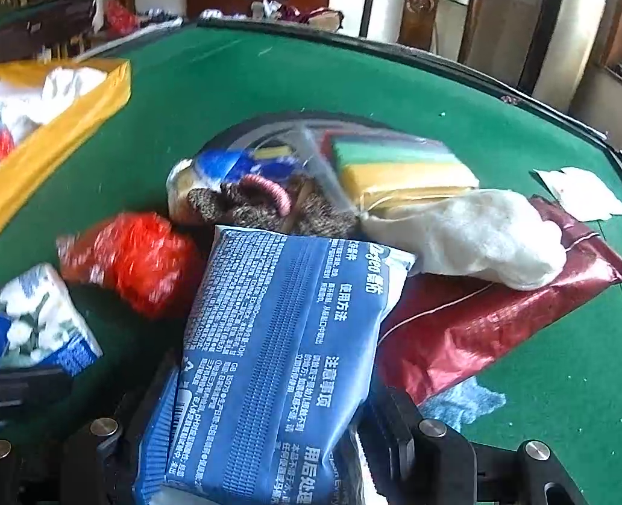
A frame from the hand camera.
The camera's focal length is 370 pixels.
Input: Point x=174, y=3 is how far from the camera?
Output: 2251 mm
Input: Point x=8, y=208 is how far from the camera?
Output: 198 mm
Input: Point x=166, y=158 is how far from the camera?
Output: 269 mm
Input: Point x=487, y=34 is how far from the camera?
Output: 1802 mm
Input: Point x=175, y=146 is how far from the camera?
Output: 282 mm
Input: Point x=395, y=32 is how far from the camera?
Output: 2057 mm
